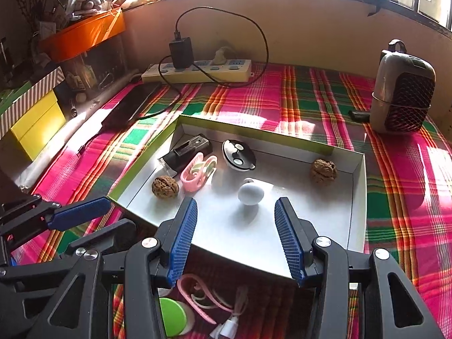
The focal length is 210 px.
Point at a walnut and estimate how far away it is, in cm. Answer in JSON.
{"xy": [164, 187], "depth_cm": 20.2}
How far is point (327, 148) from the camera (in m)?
0.213
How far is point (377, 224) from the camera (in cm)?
17.3
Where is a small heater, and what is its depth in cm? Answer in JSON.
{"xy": [401, 94], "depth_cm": 21.1}
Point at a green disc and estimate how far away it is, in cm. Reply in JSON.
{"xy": [172, 316], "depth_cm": 10.9}
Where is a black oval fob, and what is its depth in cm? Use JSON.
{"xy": [239, 155], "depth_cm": 23.4}
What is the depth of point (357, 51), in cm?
39.6
